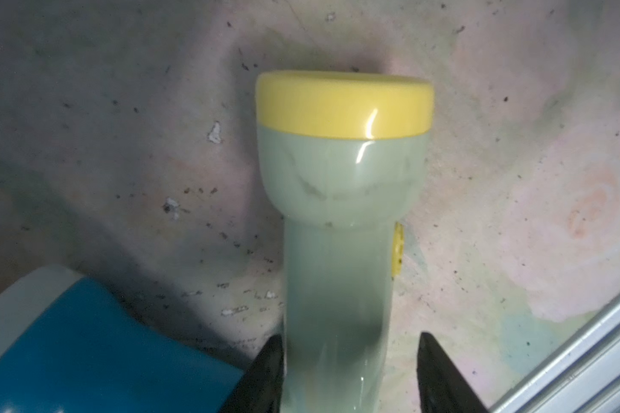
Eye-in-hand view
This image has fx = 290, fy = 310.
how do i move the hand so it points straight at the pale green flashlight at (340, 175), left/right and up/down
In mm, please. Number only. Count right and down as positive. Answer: -2, -59
